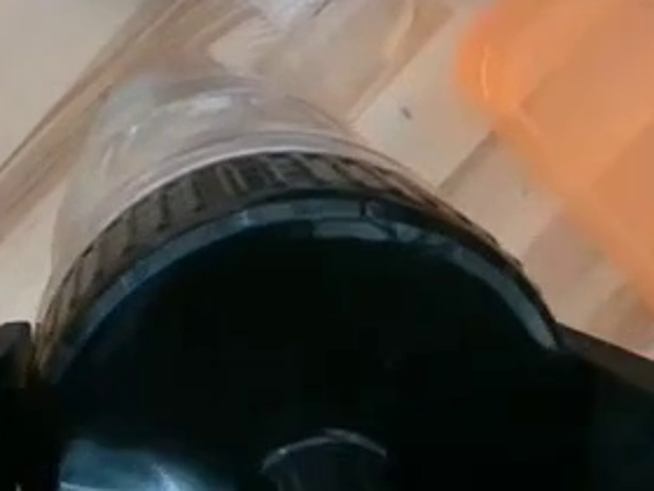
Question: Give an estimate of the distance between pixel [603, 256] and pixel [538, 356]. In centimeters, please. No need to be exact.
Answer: approximately 26 centimeters

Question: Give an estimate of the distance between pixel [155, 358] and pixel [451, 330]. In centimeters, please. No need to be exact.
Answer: approximately 3 centimeters

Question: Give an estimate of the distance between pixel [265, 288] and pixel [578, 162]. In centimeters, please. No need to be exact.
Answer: approximately 26 centimeters

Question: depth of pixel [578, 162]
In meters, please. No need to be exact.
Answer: approximately 0.32 meters

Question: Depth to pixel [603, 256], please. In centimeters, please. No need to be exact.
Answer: approximately 33 centimeters

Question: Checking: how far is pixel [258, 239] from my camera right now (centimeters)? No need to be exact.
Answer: approximately 8 centimeters

